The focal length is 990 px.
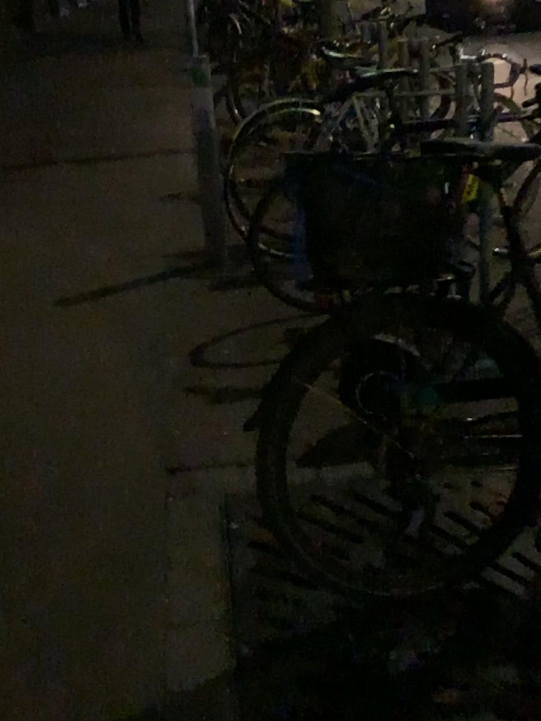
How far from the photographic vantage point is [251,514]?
105 inches

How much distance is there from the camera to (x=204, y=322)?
12.9 feet

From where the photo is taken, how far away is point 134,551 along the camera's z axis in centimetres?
253

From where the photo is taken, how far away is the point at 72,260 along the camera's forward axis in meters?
4.64

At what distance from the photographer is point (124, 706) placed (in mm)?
2038

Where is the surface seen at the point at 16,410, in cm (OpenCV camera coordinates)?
(-82, 16, 327)

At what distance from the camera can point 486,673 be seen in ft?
6.85

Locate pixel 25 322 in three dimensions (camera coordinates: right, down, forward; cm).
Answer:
(-97, -16, 401)

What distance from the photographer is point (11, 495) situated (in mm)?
2793

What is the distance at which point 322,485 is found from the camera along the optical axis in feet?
8.66

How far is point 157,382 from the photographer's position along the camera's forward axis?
3.41 m
